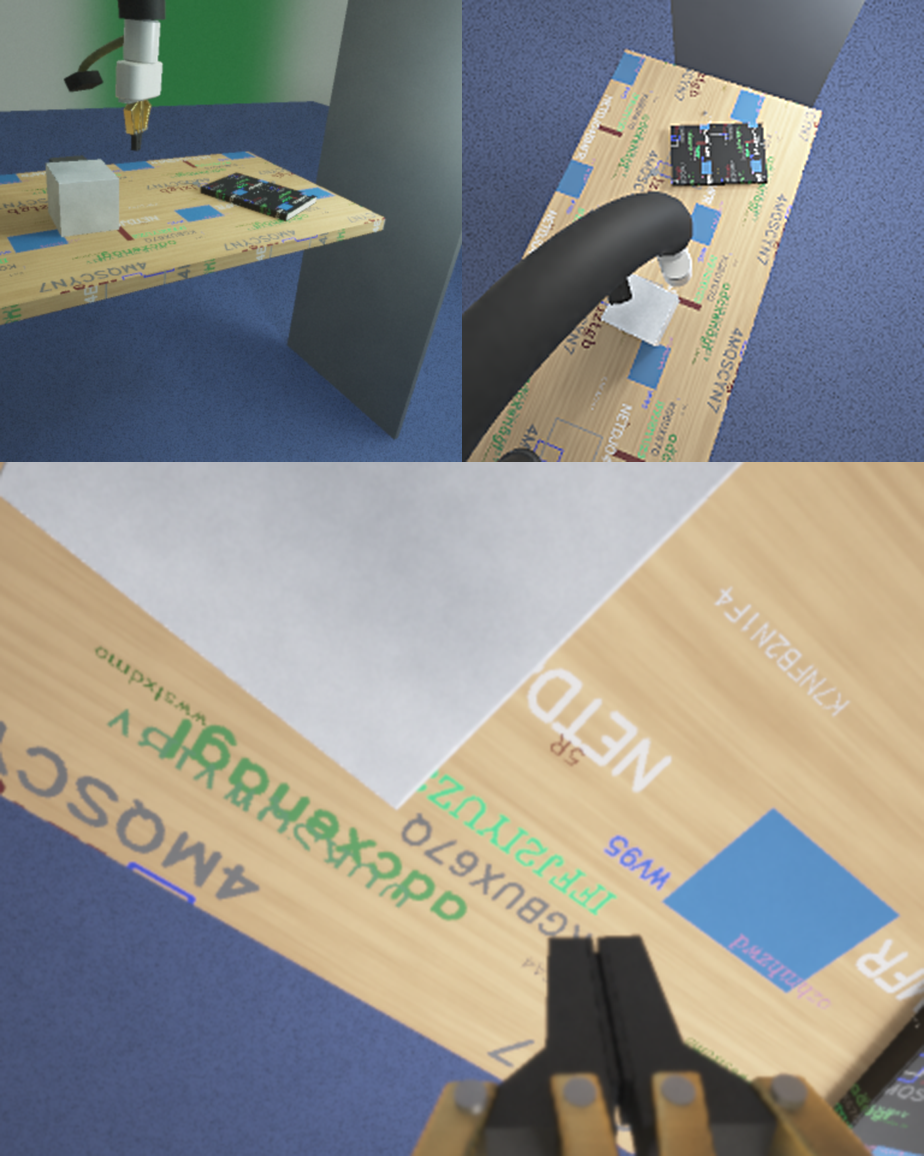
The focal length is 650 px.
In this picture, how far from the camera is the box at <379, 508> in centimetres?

The box at <379, 508> sits about 13 cm away.

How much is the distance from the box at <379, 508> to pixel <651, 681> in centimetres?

Roughly 14 cm.

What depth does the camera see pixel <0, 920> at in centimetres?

Maybe 145 cm.

